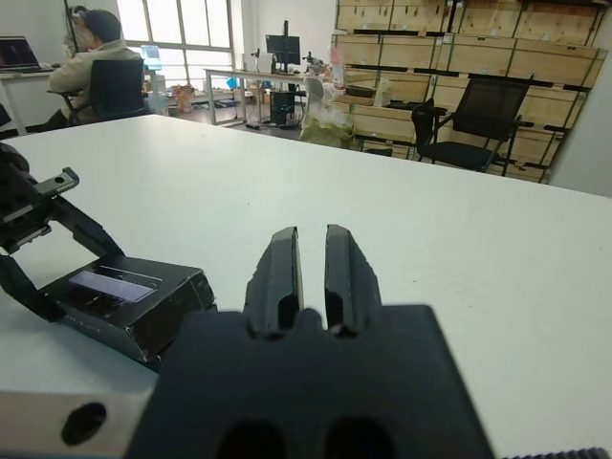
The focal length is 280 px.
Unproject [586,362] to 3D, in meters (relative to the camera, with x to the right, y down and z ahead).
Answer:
(0.190, 0.083, 0.194)

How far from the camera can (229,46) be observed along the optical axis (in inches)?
187.35

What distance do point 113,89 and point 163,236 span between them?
2.245 m

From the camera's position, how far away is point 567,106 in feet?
6.942

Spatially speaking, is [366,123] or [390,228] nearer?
[390,228]

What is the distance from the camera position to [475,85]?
2206 millimetres

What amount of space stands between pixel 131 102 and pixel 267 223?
233.0 cm

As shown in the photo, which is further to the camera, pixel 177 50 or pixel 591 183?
pixel 177 50

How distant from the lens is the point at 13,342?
18.3 cm

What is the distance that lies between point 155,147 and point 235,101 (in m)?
4.933

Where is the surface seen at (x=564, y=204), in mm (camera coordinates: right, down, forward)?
(396, -66, 447)

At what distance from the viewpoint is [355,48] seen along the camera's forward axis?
116.41 inches

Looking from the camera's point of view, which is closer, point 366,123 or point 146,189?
point 146,189

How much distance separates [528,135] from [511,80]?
0.457 m

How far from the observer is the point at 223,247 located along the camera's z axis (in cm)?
29.4

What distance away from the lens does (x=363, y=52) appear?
9.624ft

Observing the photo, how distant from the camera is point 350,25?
2902 millimetres
